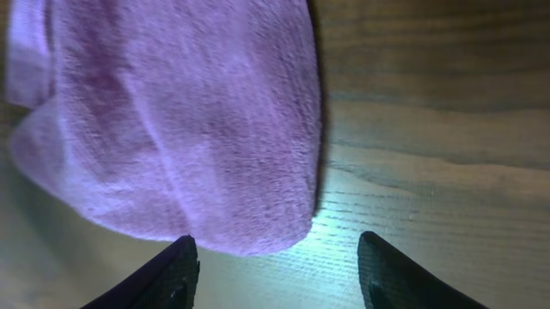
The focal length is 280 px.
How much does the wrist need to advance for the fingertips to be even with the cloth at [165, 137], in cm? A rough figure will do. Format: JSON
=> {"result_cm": 11}
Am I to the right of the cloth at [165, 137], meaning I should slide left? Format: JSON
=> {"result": true}
